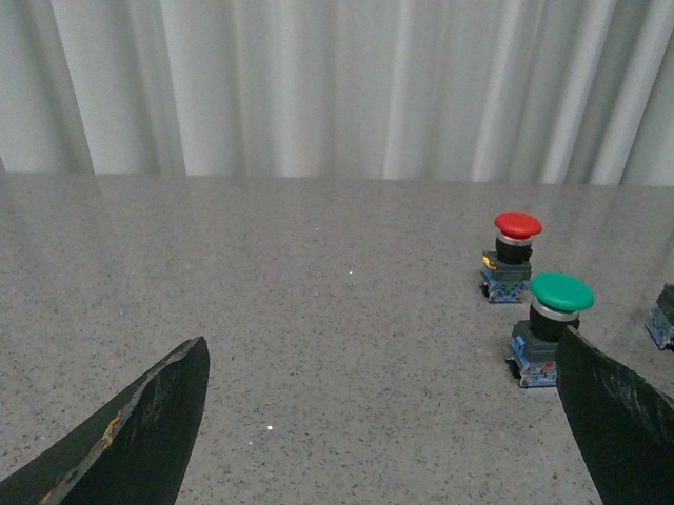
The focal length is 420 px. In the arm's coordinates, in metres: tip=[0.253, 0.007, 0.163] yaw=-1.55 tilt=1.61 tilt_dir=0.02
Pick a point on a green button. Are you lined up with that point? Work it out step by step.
Green button: at (560, 291)
Going straight down, the gripper lands: below the picture
Offset right in the picture ≈ 0.132 m
Offset up in the picture ≈ 0.141 m
Picture right, in the arm's axes = (cos(yaw), sin(yaw)) = (cos(-1.55), sin(-1.55)) = (0.021, -1.000)
Picture up, in the arm's axes = (-sin(yaw), cos(yaw)) = (1.000, 0.021)
Move = offset right · picture right + offset up · picture up = 0.132 · (0.021, -1.000) + 0.141 · (1.000, 0.021) = (0.144, -0.129) m
Target = tip + move = (0.253, 0.007) + (0.144, -0.129) = (0.397, -0.122) m
Distance to move = √(0.144² + (-0.129)²) = 0.193 m
Lined up (within 0.02 m)? 0.193 ≥ 0.02, so no
